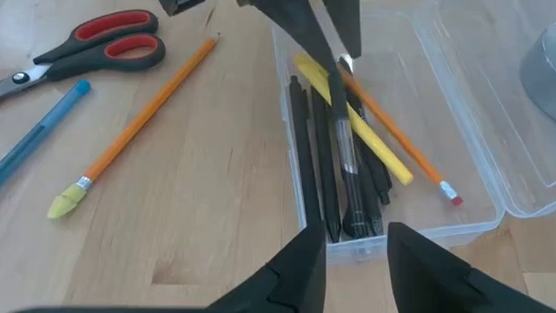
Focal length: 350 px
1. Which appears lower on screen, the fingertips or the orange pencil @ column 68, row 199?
the fingertips
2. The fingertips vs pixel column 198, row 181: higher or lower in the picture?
lower
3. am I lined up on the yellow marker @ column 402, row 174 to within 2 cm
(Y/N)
N
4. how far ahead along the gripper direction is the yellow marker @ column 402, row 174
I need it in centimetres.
13.1
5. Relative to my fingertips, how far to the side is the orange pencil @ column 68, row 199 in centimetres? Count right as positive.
-17.6
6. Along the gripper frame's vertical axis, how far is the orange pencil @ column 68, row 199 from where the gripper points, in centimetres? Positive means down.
2.8
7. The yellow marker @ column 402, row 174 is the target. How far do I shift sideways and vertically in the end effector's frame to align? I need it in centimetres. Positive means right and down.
(4.1, 2.0)
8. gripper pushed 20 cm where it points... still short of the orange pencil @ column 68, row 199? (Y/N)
N
